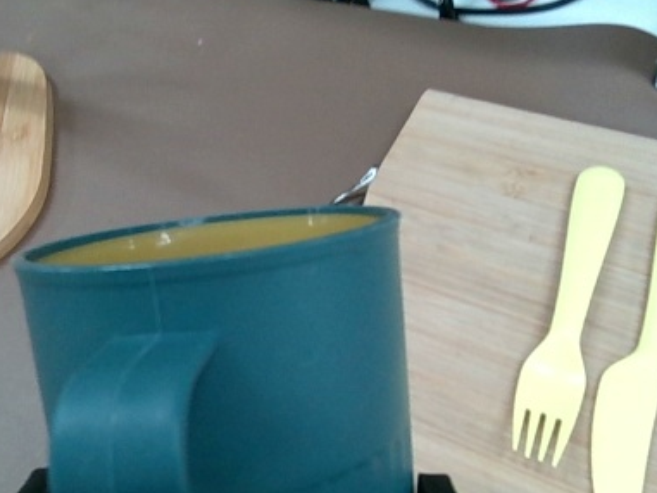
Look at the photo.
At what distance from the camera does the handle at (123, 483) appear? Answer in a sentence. Relative to the camera, the handle at (123, 483) sits at a depth of 91 mm.
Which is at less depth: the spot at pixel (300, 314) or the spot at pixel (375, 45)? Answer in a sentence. When the spot at pixel (300, 314) and the spot at pixel (375, 45) are compared by distance to the camera, the closer is the spot at pixel (300, 314).
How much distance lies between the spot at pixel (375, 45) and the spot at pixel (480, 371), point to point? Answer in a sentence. The vector from the spot at pixel (375, 45) to the spot at pixel (480, 371) has a length of 253 mm.
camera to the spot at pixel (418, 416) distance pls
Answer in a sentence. From the viewpoint of this photo, the spot at pixel (418, 416) is 287 mm away.
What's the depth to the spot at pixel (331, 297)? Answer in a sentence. Along the camera's viewing axis, the spot at pixel (331, 297) is 112 mm out.
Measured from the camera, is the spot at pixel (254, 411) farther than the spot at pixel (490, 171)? No
